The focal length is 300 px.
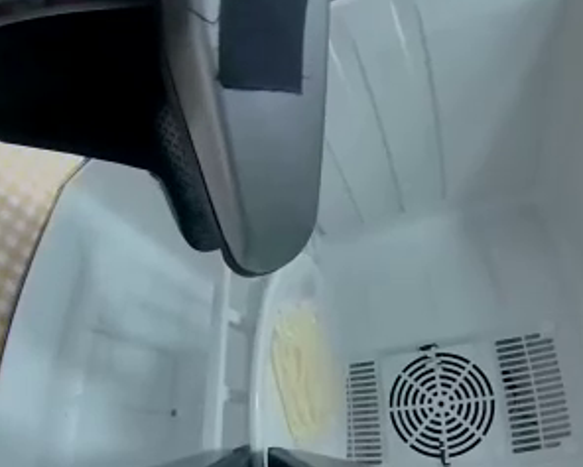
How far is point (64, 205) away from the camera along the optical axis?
0.760ft

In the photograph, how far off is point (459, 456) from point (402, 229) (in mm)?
209

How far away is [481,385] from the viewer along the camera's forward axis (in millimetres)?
186

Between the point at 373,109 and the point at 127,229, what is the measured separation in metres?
0.242

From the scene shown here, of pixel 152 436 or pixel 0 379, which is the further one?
pixel 152 436

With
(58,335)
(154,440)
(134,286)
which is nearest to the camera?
(58,335)

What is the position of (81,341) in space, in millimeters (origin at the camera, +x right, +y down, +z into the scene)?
(-174, 83, 199)

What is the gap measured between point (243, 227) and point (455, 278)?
23.5cm

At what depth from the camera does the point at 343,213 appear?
0.944 feet

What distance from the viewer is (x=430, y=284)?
257 millimetres

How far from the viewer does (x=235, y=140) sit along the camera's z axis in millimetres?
68

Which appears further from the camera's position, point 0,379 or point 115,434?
point 115,434

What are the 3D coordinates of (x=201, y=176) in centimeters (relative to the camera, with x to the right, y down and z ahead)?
(-2.2, -1.5, 7.3)

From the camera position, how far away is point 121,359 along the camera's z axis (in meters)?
0.226

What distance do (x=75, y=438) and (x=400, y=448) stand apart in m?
0.258

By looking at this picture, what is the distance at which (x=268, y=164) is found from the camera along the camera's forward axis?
0.076 meters

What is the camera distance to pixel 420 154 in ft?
0.763

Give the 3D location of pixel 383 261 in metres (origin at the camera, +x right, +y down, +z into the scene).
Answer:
(0.091, 0.025, 0.290)

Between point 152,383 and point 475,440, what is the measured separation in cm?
28.6

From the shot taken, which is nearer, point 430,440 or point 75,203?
point 430,440

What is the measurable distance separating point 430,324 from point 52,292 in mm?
319

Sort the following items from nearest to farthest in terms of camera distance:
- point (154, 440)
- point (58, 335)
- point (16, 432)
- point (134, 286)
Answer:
point (16, 432), point (58, 335), point (154, 440), point (134, 286)

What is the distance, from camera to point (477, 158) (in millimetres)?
231
